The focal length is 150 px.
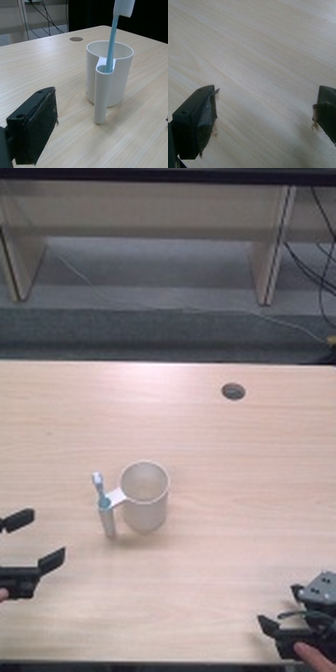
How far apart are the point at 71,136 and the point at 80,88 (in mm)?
114

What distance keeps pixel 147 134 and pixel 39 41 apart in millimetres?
446

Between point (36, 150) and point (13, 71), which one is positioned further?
point (13, 71)

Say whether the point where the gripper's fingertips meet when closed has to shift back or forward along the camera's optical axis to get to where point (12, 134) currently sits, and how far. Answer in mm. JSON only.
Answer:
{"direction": "back", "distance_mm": 43}

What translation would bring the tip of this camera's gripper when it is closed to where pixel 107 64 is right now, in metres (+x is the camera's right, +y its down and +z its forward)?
(0.004, -0.030, 0.061)

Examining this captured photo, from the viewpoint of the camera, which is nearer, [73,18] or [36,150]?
[36,150]

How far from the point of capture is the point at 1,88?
311 mm

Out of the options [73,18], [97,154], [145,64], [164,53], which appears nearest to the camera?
[97,154]

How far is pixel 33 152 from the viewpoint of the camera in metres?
0.07

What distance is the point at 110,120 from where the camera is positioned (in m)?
0.24

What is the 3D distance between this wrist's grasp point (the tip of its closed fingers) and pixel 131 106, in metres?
0.17

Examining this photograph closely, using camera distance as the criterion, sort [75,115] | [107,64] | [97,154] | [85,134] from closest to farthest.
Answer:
[107,64], [97,154], [85,134], [75,115]

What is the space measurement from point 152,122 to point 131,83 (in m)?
0.11

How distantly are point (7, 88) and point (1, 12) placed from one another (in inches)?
51.48

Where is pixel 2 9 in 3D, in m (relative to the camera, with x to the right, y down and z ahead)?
(-0.668, -0.617, 1.336)

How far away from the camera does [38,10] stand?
151.8 cm

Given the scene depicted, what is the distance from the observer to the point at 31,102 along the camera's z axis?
3.17 inches

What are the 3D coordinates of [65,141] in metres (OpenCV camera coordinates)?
(-0.025, 0.080, 0.213)

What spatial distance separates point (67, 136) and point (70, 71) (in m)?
0.18

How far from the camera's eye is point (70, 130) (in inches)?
8.98

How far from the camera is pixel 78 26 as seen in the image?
1468 millimetres

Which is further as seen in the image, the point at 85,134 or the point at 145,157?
the point at 85,134

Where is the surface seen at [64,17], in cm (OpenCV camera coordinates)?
(-21.9, -75.2, 174.1)

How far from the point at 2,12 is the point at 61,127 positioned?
56.99 inches

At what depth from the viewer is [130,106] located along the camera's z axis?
27.0 cm

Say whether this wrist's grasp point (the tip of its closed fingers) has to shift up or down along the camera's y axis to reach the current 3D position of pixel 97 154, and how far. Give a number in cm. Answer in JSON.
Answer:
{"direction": "down", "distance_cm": 8.4}

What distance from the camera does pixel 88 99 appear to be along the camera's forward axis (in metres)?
0.28
